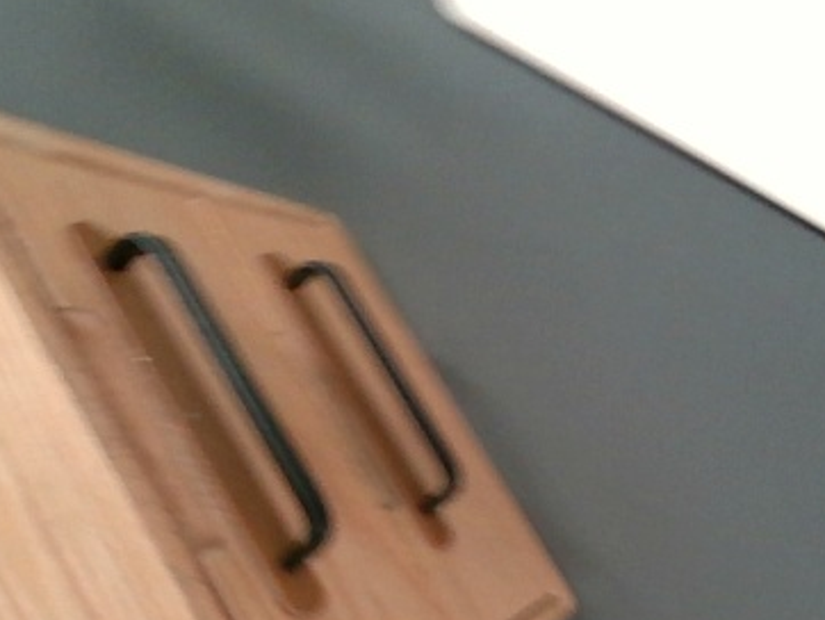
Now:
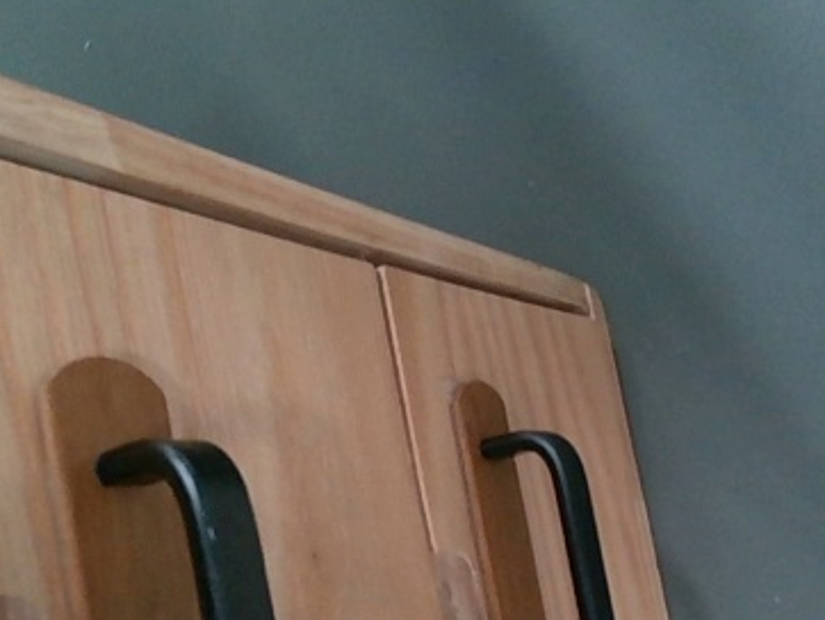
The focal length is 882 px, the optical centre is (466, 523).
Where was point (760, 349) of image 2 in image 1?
[428, 215]
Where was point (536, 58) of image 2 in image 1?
[243, 93]
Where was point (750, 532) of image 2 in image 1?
[462, 321]
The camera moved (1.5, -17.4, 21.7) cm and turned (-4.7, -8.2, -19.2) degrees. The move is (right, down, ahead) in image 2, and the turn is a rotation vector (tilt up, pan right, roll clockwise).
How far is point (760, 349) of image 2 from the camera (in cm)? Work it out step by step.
In image 1: (428, 215)
Lens distortion: small
Corrected for the turn = (428, 215) rotated by (4.7, 8.2, 19.2) degrees = (674, 154)
Disparity in y = 154 - 349 = -195 px
Pixels from centre = 154 - 523 = -369 px
Depth = (focal length * move down - pixels from centre * move ahead) / disparity = (882 * (-17.4) - (-369) * 21.7) / (-195) = (-15346.8 - (-8007.3)) / (-195) = -7339.5 / (-195) = 37.6 cm
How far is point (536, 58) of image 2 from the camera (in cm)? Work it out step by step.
In image 1: (243, 93)
Lens distortion: small
Corrected for the turn = (243, 93) rotated by (4.7, 8.2, 19.2) degrees = (533, -23)
Disparity in y = -23 - 58 = -81 px
Pixels from centre = -23 - 523 = -546 px
Depth = (focal length * move down - pixels from centre * move ahead) / disparity = (882 * (-17.4) - (-546) * 21.7) / (-81) = (-15346.8 - (-11848.2)) / (-81) = -3498.6 / (-81) = 43.2 cm
